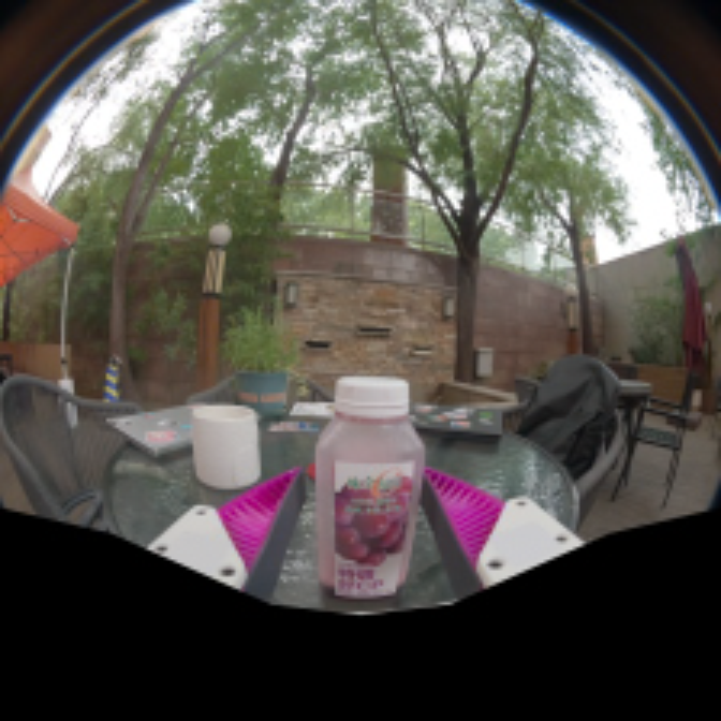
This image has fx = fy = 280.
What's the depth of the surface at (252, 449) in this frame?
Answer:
12.6 in
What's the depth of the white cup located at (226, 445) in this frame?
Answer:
11.4 in
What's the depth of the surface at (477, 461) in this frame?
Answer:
16.5 in
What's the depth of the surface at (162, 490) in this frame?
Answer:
9.6 in
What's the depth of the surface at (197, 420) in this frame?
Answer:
11.4 in
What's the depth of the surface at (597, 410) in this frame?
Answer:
19.4 in
